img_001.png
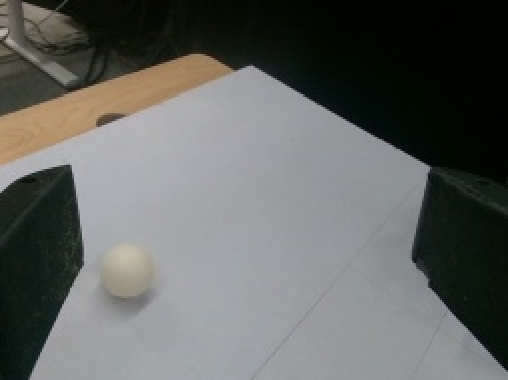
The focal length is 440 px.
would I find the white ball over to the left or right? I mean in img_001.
left
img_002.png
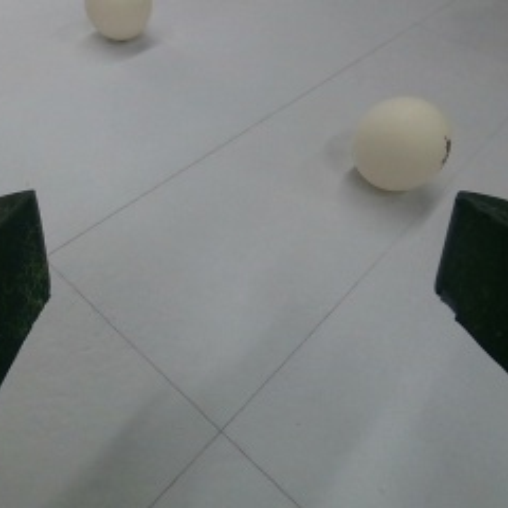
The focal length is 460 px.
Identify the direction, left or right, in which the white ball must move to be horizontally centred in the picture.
left
